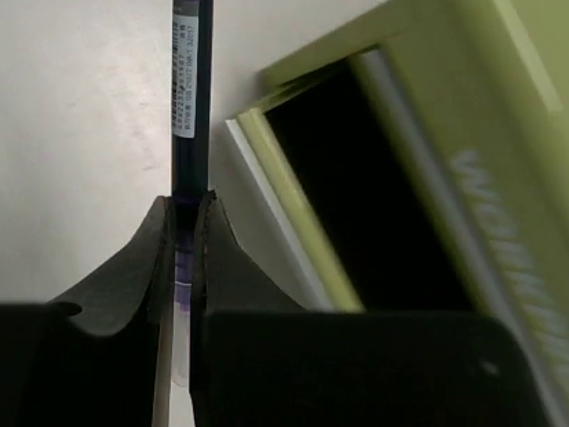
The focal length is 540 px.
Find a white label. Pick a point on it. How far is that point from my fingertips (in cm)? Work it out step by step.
Where the fingertips would meet: pixel (190, 208), depth ≈ 14.9 cm
White label: pixel (183, 50), depth ≈ 12.1 cm
Ahead = object depth − fingertip depth = 12.1 − 14.9 = -2.8 cm
Right of the fingertips ≈ 0.0 cm
Down from the fingertips ≈ -3.9 cm
Distance = √(ahead² + right² + down²) = √((-2.8)² + 0.0² + (-3.9)²) = 4.8 cm
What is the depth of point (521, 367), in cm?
3.2
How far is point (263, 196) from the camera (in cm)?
30.1
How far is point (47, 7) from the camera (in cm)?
34.9
